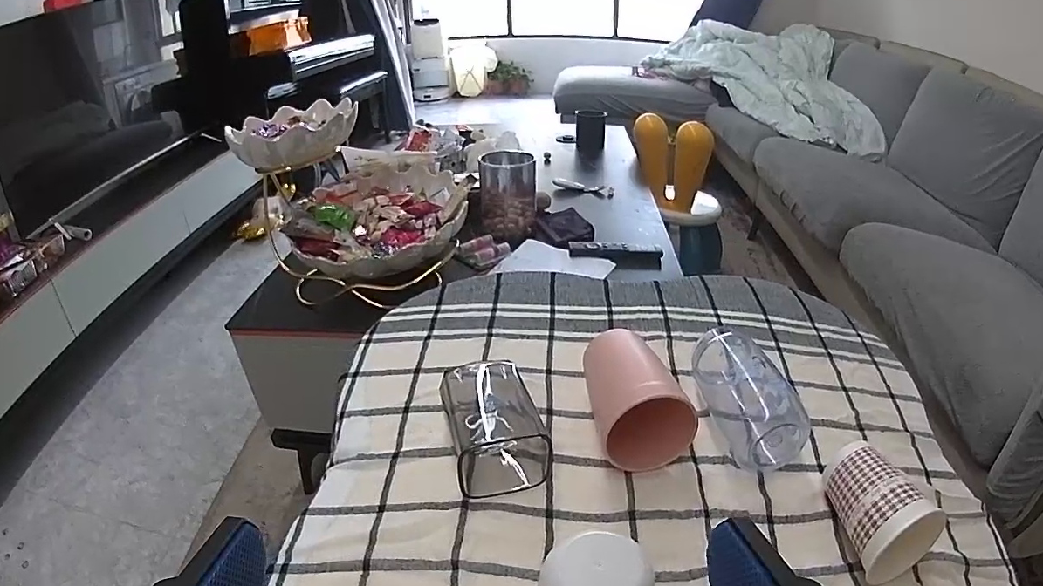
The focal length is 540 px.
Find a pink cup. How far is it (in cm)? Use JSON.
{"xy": [639, 399], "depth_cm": 35.7}
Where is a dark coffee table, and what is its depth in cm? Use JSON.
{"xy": [615, 206], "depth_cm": 104.5}
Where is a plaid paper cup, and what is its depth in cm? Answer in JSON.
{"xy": [886, 508], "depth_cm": 27.7}
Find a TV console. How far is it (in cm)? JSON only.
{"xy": [64, 273], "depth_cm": 113.4}
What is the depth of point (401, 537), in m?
0.36
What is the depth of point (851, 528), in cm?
30.3
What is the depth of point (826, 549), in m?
0.32
